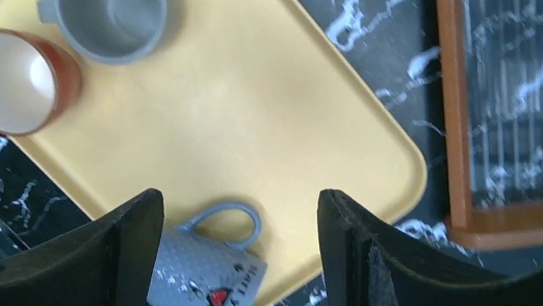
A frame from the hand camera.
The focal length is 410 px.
If the gripper and the grey ceramic mug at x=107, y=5 were listed in the camera's left-to-right order, would the grey ceramic mug come last? Format: JSON
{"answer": "no"}
Suppose the picture is shown in a mirror. Does the grey ceramic mug then appear on the right? Format: JSON
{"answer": "yes"}
